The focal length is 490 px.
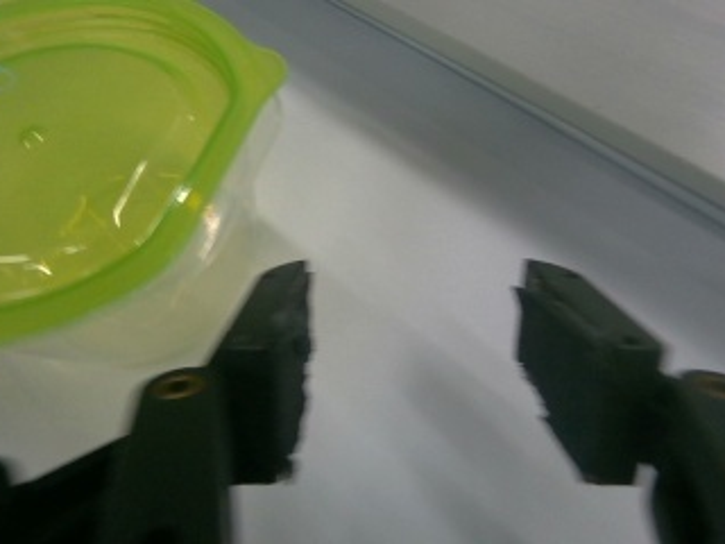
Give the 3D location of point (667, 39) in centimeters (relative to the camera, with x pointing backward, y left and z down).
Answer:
(-17.5, -11.1, -8.5)

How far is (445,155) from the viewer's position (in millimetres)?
179

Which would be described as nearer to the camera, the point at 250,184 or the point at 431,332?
the point at 431,332

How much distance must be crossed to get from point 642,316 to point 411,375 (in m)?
0.071

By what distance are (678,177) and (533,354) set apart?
0.105 meters

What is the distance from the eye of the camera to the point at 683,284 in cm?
14.8

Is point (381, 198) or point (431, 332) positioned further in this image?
point (381, 198)

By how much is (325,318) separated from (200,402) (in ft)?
0.291

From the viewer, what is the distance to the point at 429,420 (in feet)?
0.446

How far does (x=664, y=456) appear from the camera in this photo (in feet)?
0.215

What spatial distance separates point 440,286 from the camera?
155mm

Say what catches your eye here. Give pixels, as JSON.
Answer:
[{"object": "lime-green snap-on lid", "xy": [64, 180]}]

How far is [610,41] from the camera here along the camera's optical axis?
0.177 m

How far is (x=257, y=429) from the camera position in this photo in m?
0.072

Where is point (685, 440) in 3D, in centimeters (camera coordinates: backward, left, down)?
(-6.0, -4.0, 2.1)

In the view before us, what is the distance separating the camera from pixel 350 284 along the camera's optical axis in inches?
6.20

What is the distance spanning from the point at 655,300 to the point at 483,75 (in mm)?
101

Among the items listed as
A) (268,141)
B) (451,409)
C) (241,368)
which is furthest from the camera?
(268,141)
